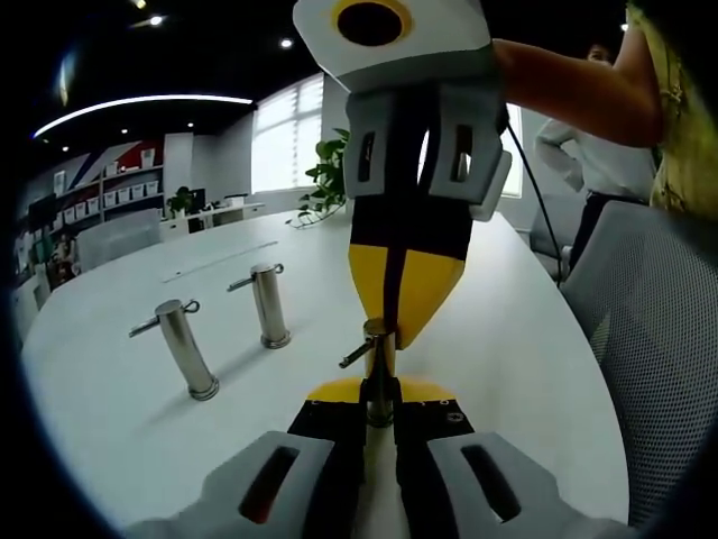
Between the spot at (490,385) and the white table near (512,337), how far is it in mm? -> 68 mm
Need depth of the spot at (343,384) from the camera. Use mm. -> 95 mm
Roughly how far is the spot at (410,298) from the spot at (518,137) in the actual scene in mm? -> 2491 mm
